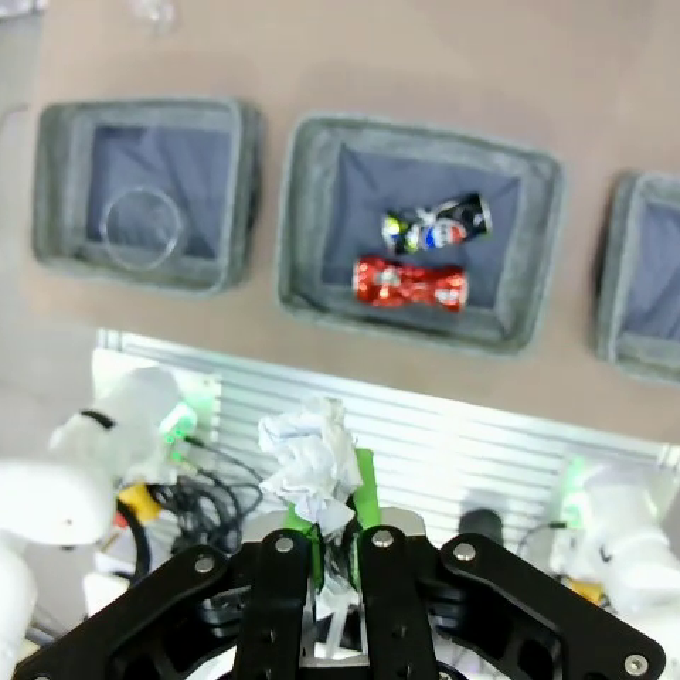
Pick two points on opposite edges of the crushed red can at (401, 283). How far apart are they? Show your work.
Real size ≈ 12.5 cm
Edges: (353, 279), (468, 289)
Size in the image = √((468 − 353)² + (289 − 279)²) = 115 px
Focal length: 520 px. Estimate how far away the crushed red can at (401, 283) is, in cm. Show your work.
Depth = focal length × real size ÷ size in the image = 520 × 12.5 ÷ 115 = 56.5 cm
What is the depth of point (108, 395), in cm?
77.7
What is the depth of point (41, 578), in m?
2.339
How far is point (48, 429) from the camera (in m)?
2.005
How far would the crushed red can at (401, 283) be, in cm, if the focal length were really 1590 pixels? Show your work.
Depth = focal length × real size ÷ size in the image = 1590 × 12.5 ÷ 115 = 172.8 cm
